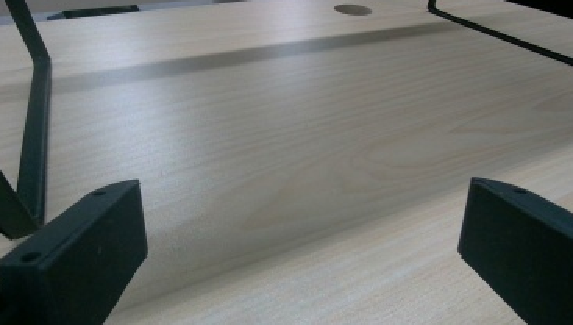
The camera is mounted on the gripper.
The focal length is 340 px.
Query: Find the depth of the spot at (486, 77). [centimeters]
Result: Approximately 25.4 centimeters.
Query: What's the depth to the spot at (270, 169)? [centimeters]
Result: 15.5 centimeters or so.
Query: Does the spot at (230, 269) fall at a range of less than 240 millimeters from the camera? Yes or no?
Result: Yes
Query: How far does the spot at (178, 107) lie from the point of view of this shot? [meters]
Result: About 0.194 meters from the camera.
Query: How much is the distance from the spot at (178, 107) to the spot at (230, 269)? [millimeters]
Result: Straight line: 115 millimeters.
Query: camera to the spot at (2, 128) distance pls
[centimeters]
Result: Maybe 16.7 centimeters.
